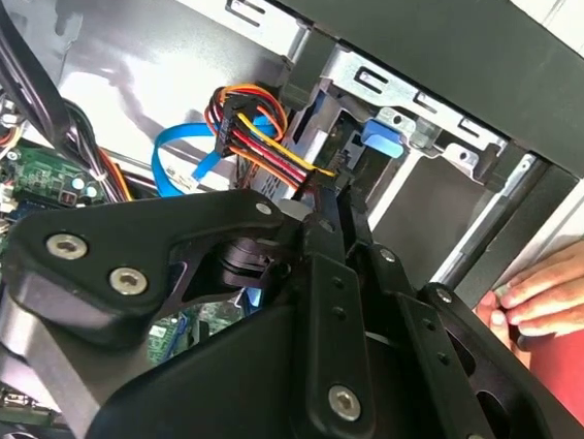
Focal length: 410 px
the spot at pixel column 103, row 208 depth value (inches)	3
depth of the spot at pixel column 122, row 77 (inches)	11
the spot at pixel column 465, row 212 camera range (inches)	8
depth reading for the spot at pixel column 498, row 346 (inches)	4
deeper of the spot at pixel column 543, row 313 and the spot at pixel column 482, row 144	spot at pixel column 543, row 313
the spot at pixel column 344, row 42 range from camera (inches)	5
3D dist the spot at pixel column 103, row 208 to the spot at pixel column 122, row 77 (inches)	9
